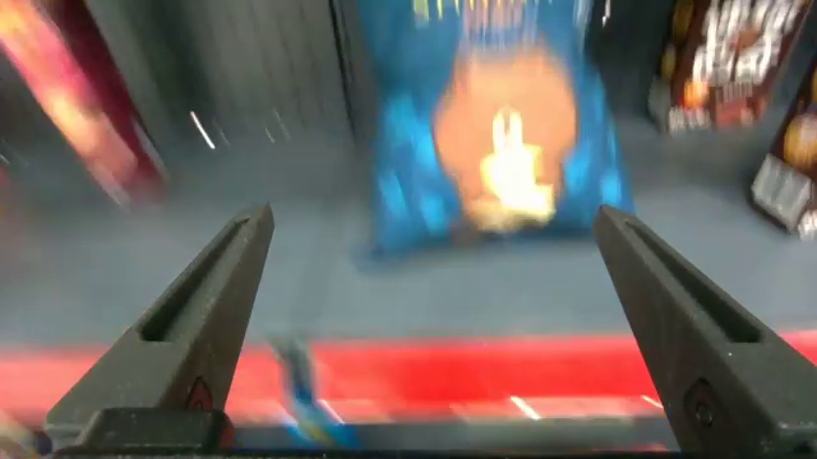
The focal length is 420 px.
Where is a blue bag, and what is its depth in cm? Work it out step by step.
Pixel: (498, 157)
Endpoints: (378, 126), (606, 110)
Size in the image = √((606 - 378)² + (126 - 110)²) = 229 px
Actual size ≈ 14.3 cm
Depth = focal length × actual size / size in the image = 420 × 14.3 / 229 = 26.2 cm
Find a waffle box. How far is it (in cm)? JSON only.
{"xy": [733, 36], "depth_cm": 36.6}
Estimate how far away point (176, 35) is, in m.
0.407
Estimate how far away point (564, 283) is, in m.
0.265
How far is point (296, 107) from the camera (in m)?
0.453
